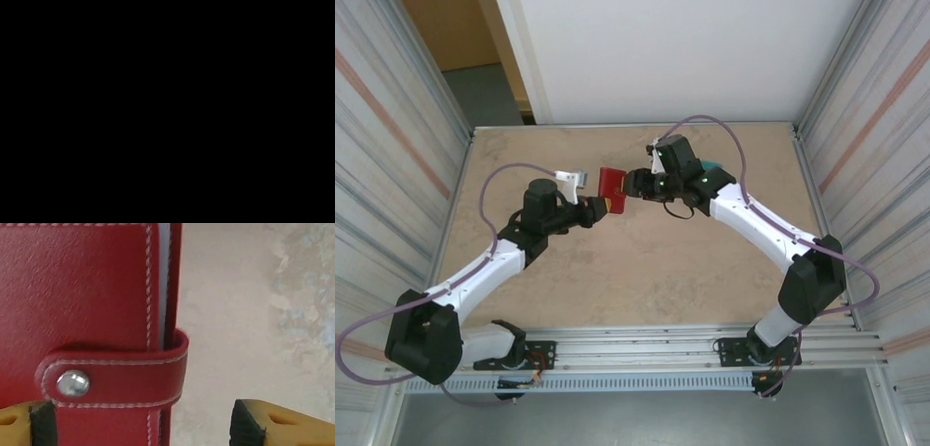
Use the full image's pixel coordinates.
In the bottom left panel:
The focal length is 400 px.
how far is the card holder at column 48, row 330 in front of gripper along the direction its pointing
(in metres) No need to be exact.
0.03 metres

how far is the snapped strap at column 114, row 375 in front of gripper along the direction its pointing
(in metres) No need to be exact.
0.03 metres

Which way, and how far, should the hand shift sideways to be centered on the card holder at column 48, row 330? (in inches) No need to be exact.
left by 1 inch

